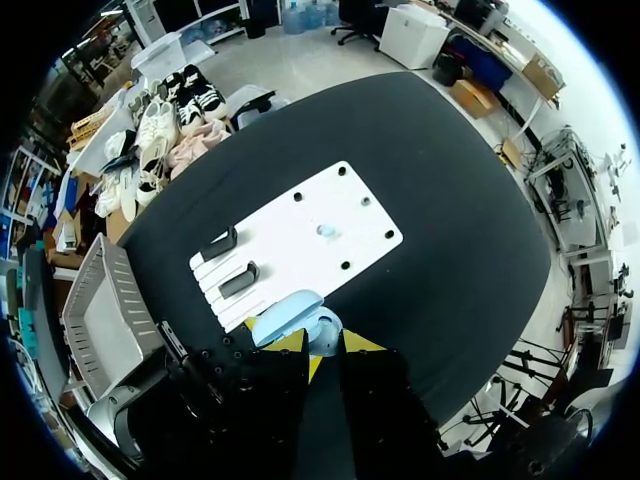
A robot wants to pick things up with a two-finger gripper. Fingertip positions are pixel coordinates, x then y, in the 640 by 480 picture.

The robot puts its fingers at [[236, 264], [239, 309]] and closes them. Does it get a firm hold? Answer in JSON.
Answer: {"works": true}

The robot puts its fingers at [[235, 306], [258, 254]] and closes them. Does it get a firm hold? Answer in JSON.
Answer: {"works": true}

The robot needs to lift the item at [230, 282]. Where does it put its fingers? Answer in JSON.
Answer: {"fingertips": [[236, 269], [252, 294]]}

